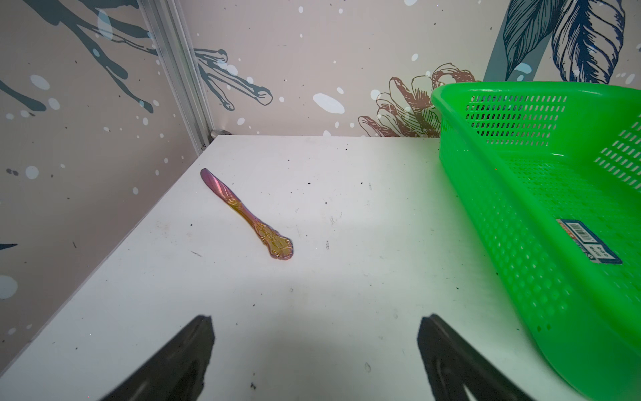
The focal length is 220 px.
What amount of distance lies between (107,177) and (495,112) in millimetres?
564

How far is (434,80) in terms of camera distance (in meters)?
0.414

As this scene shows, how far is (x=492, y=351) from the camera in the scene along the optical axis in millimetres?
169

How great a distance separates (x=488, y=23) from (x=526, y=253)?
0.382 m

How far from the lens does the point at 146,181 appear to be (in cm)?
36.7

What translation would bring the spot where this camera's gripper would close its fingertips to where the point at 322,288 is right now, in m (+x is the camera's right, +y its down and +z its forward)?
(0.005, 0.030, 0.115)

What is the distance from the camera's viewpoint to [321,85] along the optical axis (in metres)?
0.434

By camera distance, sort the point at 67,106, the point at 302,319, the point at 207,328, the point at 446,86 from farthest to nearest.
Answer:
1. the point at 446,86
2. the point at 67,106
3. the point at 302,319
4. the point at 207,328

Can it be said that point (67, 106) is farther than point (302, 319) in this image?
Yes

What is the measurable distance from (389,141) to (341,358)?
0.347 m

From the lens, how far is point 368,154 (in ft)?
1.270

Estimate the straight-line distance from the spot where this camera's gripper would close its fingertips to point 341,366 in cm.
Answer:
9.9

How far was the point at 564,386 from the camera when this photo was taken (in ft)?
0.499

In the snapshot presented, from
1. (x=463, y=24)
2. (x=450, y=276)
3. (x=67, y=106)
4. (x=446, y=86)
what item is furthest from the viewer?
(x=463, y=24)

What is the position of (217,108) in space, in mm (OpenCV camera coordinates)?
(-208, -172, 474)

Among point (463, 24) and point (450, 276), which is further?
point (463, 24)

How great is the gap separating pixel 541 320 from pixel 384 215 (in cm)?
15.3

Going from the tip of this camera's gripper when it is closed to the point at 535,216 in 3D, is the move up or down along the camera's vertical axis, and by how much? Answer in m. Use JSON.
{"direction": "up", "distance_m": 0.039}

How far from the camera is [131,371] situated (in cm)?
16.8

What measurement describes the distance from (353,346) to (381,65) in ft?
1.358

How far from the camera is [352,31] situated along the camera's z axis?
15.09 inches

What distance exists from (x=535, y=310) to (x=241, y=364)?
218 millimetres

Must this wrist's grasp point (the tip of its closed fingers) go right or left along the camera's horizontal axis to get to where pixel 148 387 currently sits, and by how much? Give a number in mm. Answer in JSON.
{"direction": "left", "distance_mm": 45}

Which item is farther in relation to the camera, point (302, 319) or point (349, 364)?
point (302, 319)

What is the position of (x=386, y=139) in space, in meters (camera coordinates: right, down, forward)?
(0.131, -0.099, 0.424)

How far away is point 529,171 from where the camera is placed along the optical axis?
32.4 cm

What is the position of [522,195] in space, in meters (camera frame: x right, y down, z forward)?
(0.136, 0.000, 0.148)
